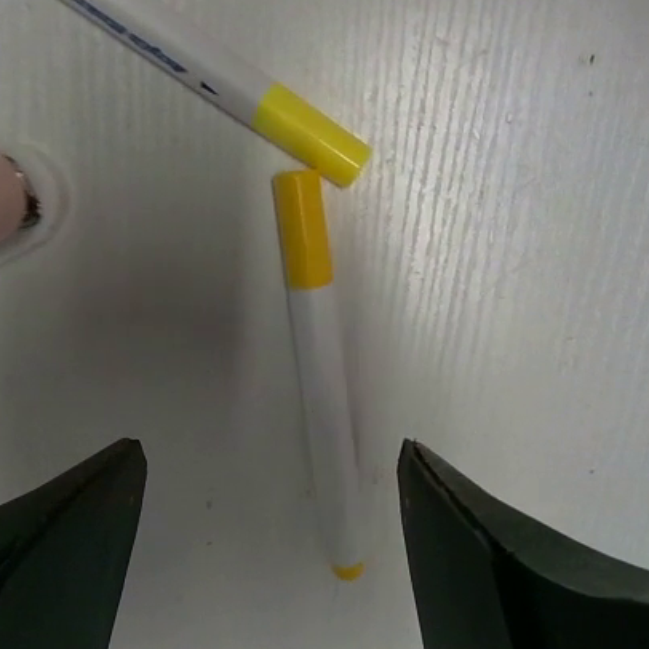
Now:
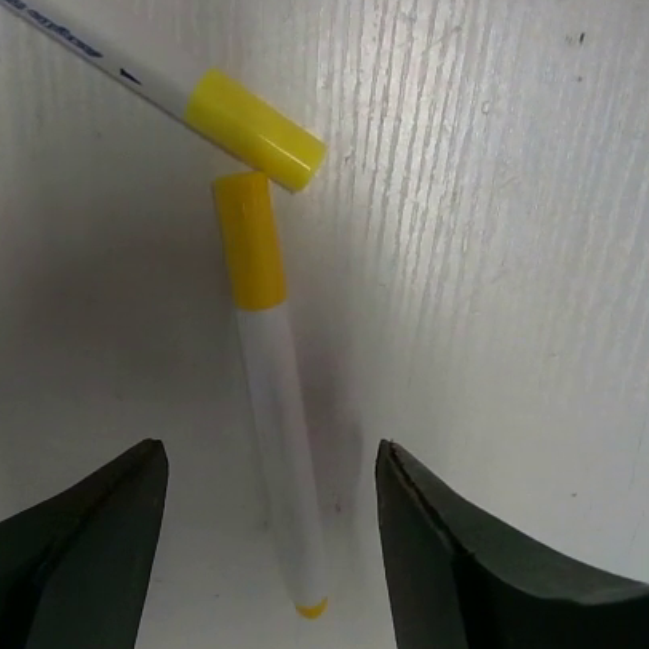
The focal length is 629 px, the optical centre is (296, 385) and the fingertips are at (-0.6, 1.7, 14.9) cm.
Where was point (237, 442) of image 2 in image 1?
[285, 414]
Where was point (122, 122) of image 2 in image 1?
[197, 128]
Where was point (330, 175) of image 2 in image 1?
[373, 174]
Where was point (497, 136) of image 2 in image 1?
[519, 142]
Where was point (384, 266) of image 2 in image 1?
[419, 255]
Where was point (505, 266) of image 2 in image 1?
[527, 256]
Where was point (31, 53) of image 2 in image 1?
[125, 70]
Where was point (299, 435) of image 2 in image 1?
[341, 409]
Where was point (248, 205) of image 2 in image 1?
[303, 198]
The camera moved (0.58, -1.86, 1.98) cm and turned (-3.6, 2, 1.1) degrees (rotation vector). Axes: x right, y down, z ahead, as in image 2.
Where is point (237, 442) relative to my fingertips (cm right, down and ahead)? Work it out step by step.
Same point in image 1: (285, 414)
Lens distortion: small
Corrected for the turn = (285, 414) rotated by (3.6, -2, -1.1) degrees = (263, 375)
Parallax in y = 375 − 442 = -67 px
Pixels from centre = 375 − 385 = -10 px
Depth = (focal length × move down − pixels from centre × move ahead) / parallax = (629 × (-1.86) − (-10) × 1.98) / (-67) = (-1169.94 − (-19.8)) / (-67) = -1150.14 / (-67) = 17.2 cm
Right of the camera = (x − centre x) × depth / focal length = (237 − 296) × 17.2 / 629 = -1.6 cm
Down from the camera = (y − centre y) × depth / focal length = (442 − 385) × 17.2 / 629 = 1.6 cm
Offset = (right, down, depth) − fingertips = (-1.6, 1.6, 17.2) − (-0.6, 1.7, 14.9) = (-1.0, -0.1, 2.3) cm
Between the fingers? maybe
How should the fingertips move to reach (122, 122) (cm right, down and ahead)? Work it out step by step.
Same point in image 1: (197, 128)
Lens distortion: small
Corrected for the turn = (197, 128) rotated by (3.6, -2, -1.1) degrees = (166, 81)
Parallax in x = 166 − 122 = 44 px
Pixels from centre = 166 − 296 = -130 px
Depth = (focal length × move right − pixels from centre × move ahead) / parallax = (629 × 0.58 − (-130) × 1.98) / 44 = (364.82 − (-257.4)) / 44 = 622.22 / 44 = 14.1 cm
Right of the camera = (x − centre x) × depth / focal length = (122 − 296) × 14.1 / 629 = -3.9 cm
Down from the camera = (y − centre y) × depth / focal length = (122 − 385) × 14.1 / 629 = -5.9 cm
Offset = (right, down, depth) − fingertips = (-3.9, -5.9, 14.1) − (-0.6, 1.7, 14.9) = (-3.3, -7.6, -0.8) cm
Between the fingers? no
